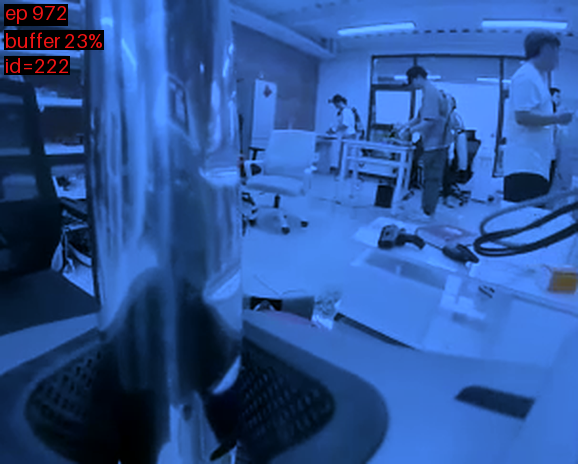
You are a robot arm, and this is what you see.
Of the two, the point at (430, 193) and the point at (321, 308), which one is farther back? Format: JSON {"value": "point at (430, 193)"}
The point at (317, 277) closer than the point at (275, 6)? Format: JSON {"value": true}
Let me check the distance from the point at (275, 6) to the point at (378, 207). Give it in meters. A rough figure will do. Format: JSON {"value_m": 3.7}
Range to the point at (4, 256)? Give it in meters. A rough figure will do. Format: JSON {"value_m": 0.5}
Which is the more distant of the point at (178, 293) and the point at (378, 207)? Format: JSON {"value": "point at (378, 207)"}
